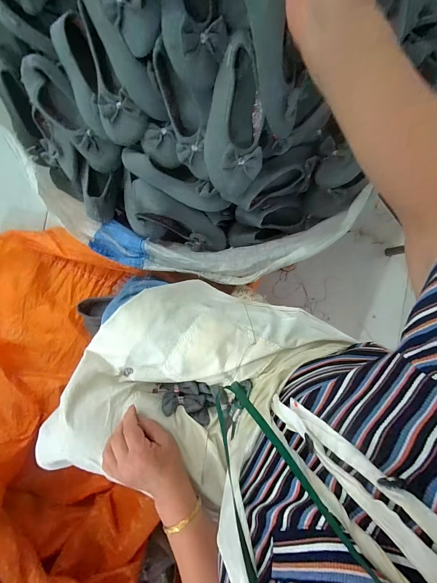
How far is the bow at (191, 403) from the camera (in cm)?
45.8
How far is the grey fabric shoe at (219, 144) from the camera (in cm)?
47.5
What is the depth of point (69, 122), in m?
0.55
